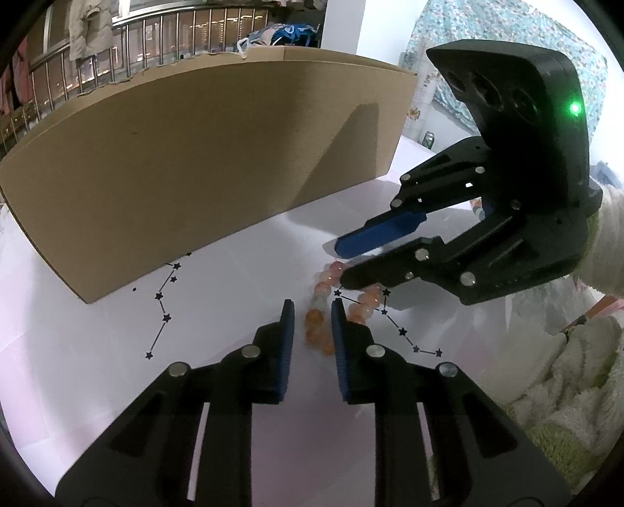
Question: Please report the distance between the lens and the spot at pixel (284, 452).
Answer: 8 cm

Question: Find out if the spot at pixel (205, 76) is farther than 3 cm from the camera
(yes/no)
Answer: yes

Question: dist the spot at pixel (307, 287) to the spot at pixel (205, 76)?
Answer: 13 cm

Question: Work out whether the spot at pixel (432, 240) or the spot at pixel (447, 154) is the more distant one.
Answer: the spot at pixel (447, 154)

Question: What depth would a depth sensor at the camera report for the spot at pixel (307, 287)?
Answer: 14 cm

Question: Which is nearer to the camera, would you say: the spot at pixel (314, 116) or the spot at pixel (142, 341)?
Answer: the spot at pixel (142, 341)

